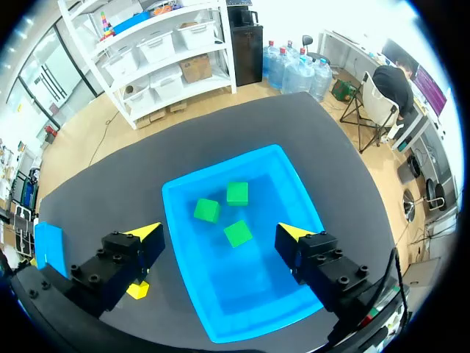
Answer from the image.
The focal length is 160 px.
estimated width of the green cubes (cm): 3.1
